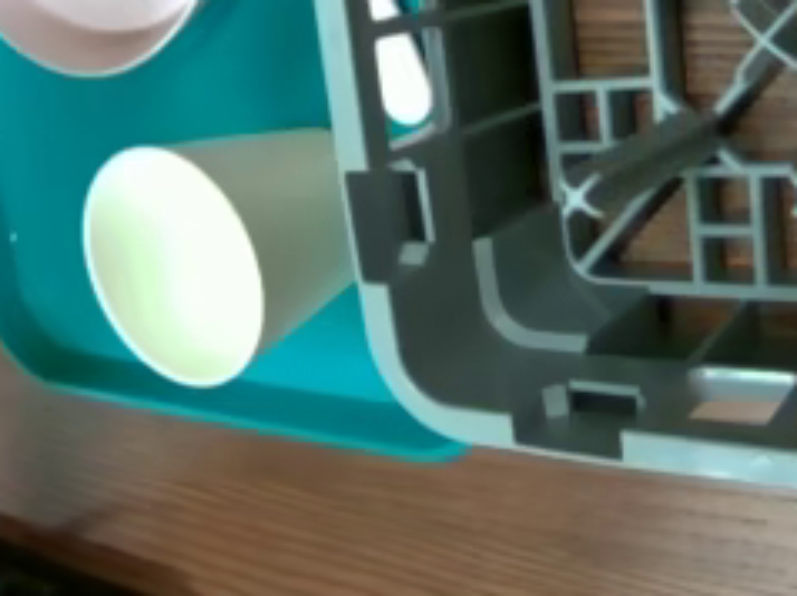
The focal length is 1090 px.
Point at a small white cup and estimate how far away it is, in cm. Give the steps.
Position in the image: (215, 212)
Edges: (205, 140), (231, 376)
Size in the image = sqrt((231 - 205)**2 + (376 - 140)**2) = 237 px
Real size ~ 7.3 cm
Distance = focal length * real size / size in the image = 1090 * 7.3 / 237 = 33.6 cm
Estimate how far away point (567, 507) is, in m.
0.393
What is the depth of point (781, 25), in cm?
26.6
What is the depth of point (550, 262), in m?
0.329
